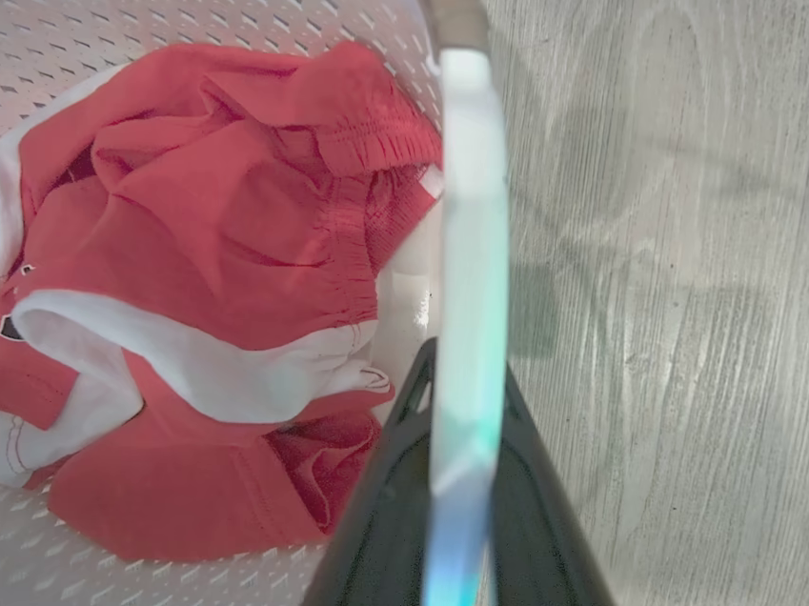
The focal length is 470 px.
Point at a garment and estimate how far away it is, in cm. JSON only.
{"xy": [209, 196], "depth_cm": 16.3}
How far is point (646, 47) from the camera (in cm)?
22.2
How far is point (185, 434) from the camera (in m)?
0.168
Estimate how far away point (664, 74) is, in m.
0.222
